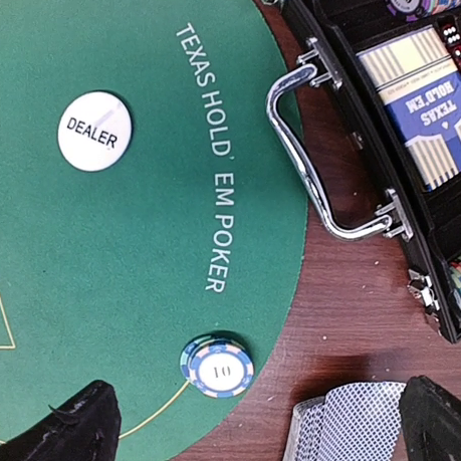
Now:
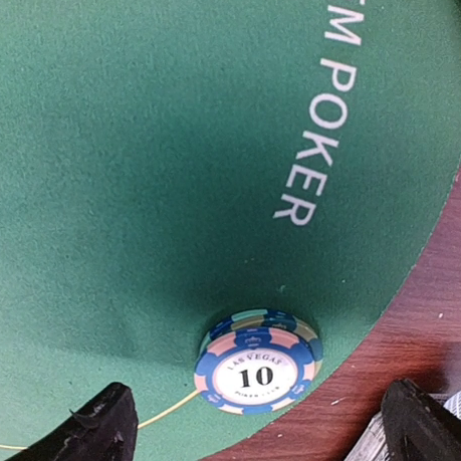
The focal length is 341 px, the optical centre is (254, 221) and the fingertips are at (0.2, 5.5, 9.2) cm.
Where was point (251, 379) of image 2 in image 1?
[219, 372]
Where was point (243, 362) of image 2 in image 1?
[214, 362]
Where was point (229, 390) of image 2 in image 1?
[208, 379]
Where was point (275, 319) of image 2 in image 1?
[221, 340]
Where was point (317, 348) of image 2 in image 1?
[250, 355]
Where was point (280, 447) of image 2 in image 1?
[243, 435]
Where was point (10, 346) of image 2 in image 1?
[77, 367]
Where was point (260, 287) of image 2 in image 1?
[205, 324]
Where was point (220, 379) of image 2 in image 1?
[202, 372]
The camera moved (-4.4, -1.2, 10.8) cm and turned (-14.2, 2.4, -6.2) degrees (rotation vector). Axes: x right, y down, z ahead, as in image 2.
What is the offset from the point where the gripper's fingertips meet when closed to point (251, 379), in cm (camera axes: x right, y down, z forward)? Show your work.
Match in image 1: (219, 372)
Lens distortion: too large to triangulate
Estimated depth ≈ 10.2 cm
Right of the camera ≈ -0.1 cm
Down from the camera ≈ 5.1 cm
Offset = (right, down, depth) - fingertips = (-0.1, 5.1, 10.2) - (0.2, 5.5, 9.2) = (-0.3, -0.4, 1.0) cm
Is that point where the fingertips would close? maybe
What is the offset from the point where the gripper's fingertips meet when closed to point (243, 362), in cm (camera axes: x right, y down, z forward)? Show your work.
Match in image 1: (214, 362)
Lens distortion: too large to triangulate
Estimated depth ≈ 9.9 cm
Right of the camera ≈ -0.3 cm
Down from the camera ≈ 4.4 cm
Offset = (right, down, depth) - fingertips = (-0.3, 4.4, 9.9) - (0.2, 5.5, 9.2) = (-0.5, -1.1, 0.7) cm
Is that point where the fingertips would close? maybe
